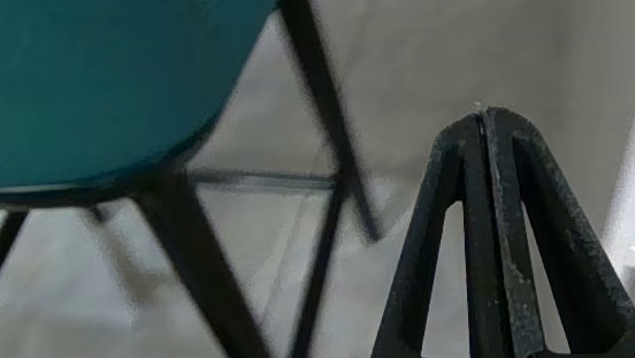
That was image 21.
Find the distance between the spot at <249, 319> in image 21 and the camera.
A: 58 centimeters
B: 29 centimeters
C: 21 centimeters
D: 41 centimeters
A

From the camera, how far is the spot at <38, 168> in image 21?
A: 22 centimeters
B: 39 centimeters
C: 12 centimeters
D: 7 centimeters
B

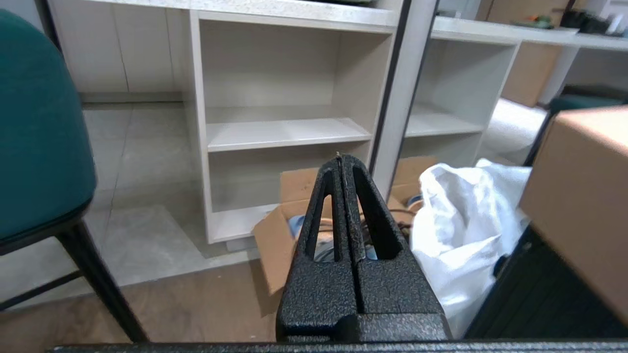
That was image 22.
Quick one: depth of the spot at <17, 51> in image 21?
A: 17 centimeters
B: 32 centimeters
B

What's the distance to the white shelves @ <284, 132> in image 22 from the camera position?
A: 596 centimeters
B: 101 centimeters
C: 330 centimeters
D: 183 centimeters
B

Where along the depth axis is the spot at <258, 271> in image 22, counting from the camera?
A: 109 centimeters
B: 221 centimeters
A

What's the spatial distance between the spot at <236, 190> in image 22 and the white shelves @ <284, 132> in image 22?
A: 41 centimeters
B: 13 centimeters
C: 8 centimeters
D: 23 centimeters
A

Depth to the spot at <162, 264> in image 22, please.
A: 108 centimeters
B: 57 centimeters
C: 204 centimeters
A

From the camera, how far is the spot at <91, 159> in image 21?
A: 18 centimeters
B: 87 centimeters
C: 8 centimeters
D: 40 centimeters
D

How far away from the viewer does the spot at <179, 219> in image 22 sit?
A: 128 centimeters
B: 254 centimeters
A

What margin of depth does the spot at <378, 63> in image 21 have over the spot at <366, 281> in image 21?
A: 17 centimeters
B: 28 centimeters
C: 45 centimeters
B

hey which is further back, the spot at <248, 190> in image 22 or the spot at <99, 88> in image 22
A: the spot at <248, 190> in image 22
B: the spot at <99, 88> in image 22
B

